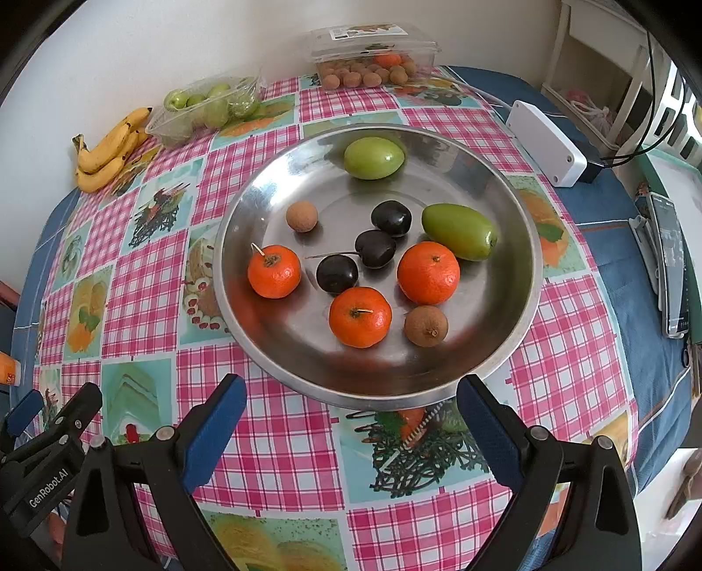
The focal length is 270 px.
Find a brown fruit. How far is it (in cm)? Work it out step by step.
Location: (425, 324)
Edges: (404, 326), (448, 326)
Span in pixels = 448 - 404 = 44 px
Actual span ≈ 2.6 cm
Distance from the camera = focal length * actual span / span in pixels = 270 * 2.6 / 44 = 16.0 cm
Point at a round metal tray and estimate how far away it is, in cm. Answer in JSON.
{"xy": [491, 310], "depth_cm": 16.4}
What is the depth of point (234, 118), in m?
0.290
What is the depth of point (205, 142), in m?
0.282
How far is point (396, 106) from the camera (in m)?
0.264
